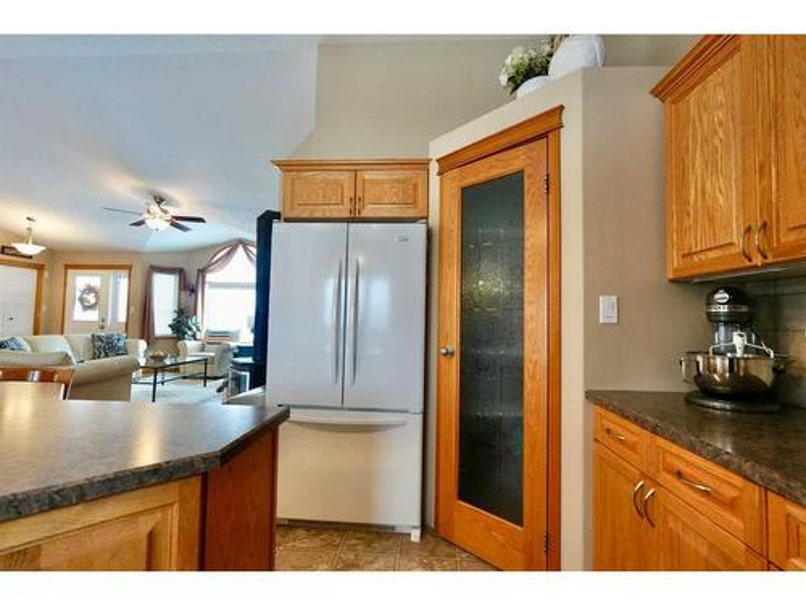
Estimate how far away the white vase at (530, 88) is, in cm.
199.3
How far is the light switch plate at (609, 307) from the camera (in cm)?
162.3
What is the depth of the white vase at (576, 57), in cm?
180.5
